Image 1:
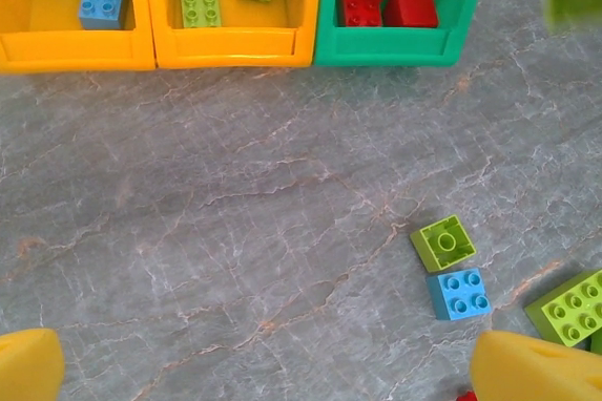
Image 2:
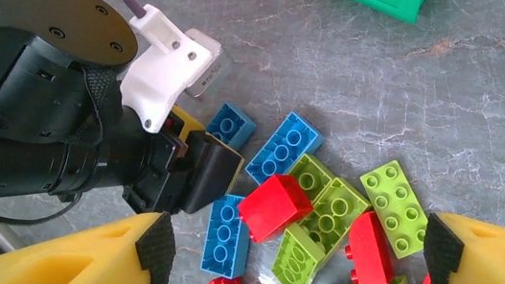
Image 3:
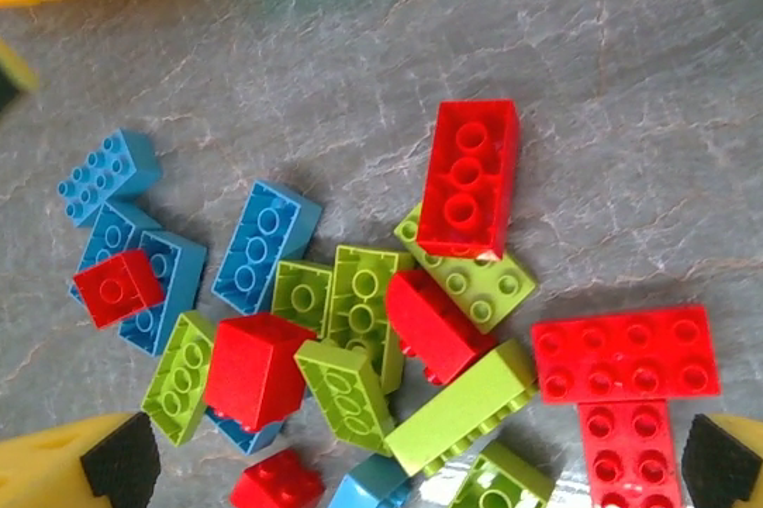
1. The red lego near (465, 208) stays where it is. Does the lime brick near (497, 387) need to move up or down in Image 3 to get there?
up
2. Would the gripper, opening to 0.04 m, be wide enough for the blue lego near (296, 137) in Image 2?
Yes.
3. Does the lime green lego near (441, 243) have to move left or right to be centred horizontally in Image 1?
left
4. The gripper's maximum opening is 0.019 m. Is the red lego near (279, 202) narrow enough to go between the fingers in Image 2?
No.
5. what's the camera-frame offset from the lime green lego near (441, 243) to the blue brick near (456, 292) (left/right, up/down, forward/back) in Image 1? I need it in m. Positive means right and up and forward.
[+0.003, -0.033, -0.017]
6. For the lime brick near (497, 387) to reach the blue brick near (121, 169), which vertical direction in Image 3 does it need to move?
up
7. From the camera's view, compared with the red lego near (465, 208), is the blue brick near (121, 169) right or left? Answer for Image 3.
left
